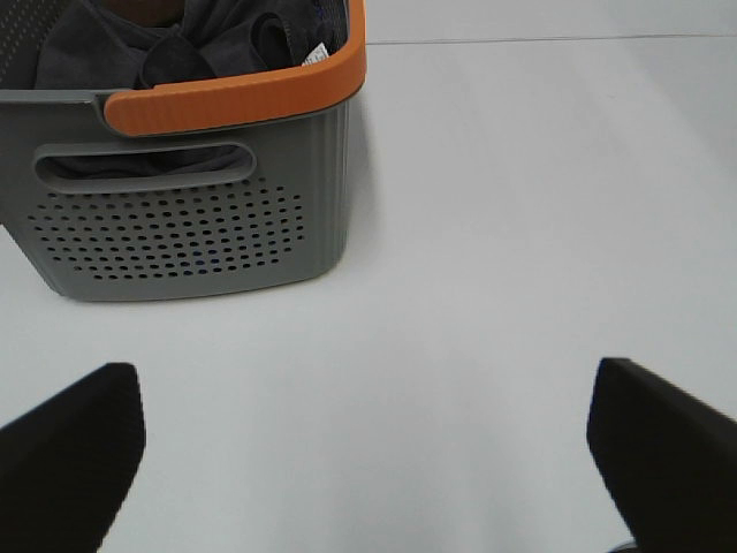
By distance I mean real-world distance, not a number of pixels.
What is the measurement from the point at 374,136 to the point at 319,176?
0.229 m

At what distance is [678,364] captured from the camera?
1.359ft

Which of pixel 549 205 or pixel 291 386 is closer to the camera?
pixel 291 386

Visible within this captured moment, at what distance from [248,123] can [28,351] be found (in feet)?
0.814

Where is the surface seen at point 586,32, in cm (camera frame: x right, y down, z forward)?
(28.3, -28.0, 73.4)

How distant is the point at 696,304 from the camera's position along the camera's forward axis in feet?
1.476

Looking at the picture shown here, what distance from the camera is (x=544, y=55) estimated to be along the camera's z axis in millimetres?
696

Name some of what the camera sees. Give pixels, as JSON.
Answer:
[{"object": "dark charcoal towel", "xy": [197, 39]}]

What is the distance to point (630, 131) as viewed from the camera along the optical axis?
23.52 inches

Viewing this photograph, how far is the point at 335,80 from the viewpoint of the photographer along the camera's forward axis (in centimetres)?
31.2

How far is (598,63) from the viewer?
68.6 centimetres

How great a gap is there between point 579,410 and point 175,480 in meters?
0.267

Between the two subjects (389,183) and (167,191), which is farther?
(389,183)

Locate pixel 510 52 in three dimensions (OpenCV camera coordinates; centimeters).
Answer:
(17.7, -24.4, 70.1)

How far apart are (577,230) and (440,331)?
0.167 metres

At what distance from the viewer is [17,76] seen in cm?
45.0

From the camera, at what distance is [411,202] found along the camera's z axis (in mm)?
521

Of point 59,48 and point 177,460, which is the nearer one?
point 177,460
